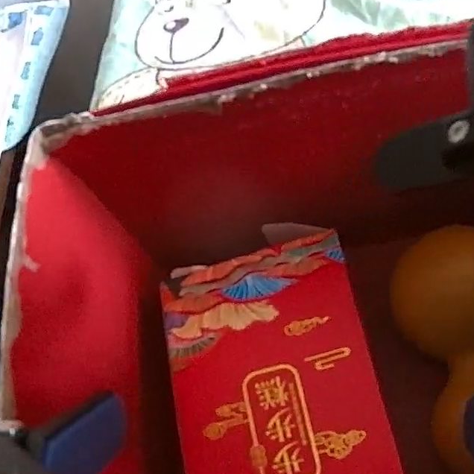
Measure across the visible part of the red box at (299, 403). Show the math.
True size: about 7.9 cm
Opposite edges: (180, 436), (376, 383)
Size in pixels = sqrt((376 - 180)^2 + (436 - 383)^2) = 203 px
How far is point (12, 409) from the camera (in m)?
0.136
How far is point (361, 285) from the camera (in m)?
0.259
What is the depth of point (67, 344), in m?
0.172
